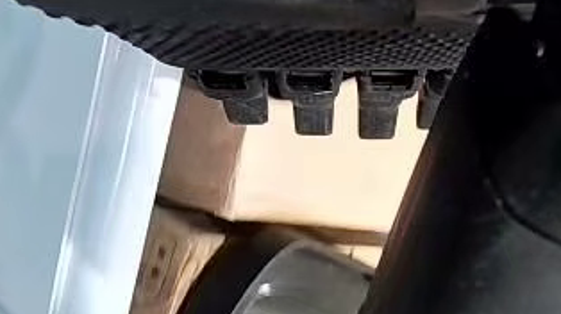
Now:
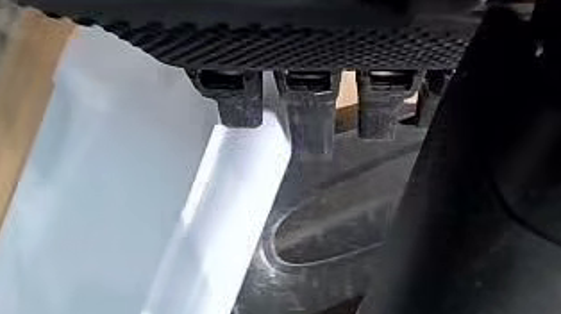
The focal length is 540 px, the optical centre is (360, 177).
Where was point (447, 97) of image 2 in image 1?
on the gripper
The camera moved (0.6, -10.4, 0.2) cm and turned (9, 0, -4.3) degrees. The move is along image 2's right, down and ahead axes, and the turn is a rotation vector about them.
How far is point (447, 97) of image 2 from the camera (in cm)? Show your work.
Match in image 1: it moves with the camera, so can't triangulate
Depth ≈ 7.1 cm
